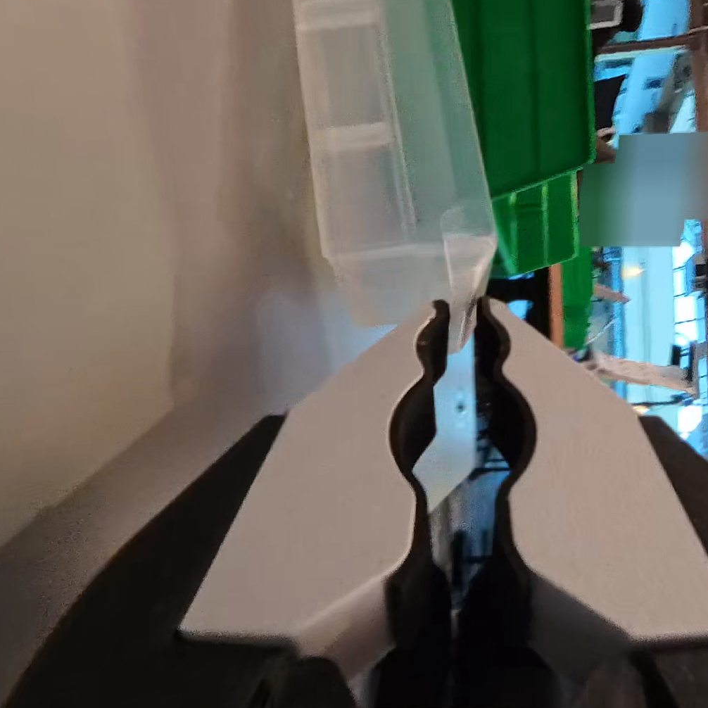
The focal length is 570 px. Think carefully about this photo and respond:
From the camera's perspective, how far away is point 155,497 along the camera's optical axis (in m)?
0.128

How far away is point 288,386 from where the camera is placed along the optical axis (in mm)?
185

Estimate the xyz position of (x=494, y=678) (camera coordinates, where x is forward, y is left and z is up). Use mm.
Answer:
(263, -70, -159)

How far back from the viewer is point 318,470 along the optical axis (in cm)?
8.8

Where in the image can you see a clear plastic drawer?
(379,57)

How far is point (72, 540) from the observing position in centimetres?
10.9

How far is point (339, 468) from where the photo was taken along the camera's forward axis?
0.087m

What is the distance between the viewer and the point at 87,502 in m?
0.112

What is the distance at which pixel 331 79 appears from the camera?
0.142 m

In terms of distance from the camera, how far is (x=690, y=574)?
6.2 cm

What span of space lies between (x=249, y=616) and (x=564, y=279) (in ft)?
6.000

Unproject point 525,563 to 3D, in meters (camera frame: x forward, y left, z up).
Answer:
(0.068, -0.022, -0.027)
